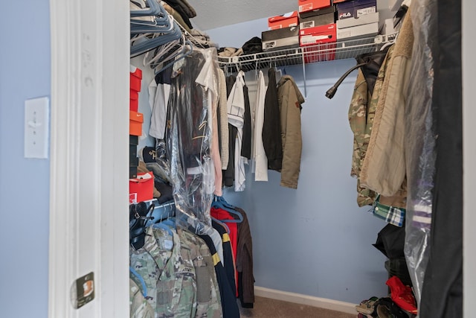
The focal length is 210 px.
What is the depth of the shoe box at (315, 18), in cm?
151.6
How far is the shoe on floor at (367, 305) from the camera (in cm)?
129.6
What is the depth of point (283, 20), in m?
1.60
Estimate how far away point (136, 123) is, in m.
1.12
